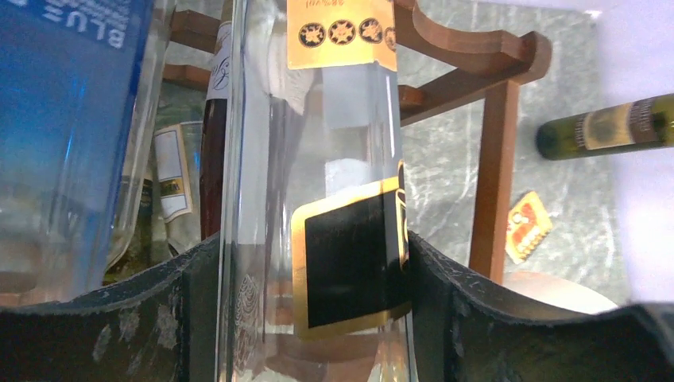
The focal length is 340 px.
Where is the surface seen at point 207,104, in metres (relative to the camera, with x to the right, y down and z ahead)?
(-0.088, -0.060, 0.233)

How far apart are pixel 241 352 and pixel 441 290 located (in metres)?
0.069

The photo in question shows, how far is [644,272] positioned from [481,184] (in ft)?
2.501

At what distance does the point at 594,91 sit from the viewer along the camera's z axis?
69.8cm

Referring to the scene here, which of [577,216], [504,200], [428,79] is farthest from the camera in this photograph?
[577,216]

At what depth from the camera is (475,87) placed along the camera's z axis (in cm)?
26.8

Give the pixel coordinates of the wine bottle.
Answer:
[334, 159]

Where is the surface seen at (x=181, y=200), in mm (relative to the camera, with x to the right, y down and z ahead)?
(-139, 6, 308)

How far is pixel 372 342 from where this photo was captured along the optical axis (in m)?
0.109

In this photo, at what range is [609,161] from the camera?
71.1 centimetres

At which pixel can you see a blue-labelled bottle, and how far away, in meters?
[71,95], 0.099 meters

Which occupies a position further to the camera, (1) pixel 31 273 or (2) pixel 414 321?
(2) pixel 414 321

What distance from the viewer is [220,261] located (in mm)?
120

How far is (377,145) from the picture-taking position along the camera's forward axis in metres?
0.117

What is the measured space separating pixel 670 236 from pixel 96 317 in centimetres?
95.5

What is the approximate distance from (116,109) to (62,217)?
0.120ft

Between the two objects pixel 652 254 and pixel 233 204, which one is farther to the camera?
pixel 652 254

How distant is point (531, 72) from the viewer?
0.231m

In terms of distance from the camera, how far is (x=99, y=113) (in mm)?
105
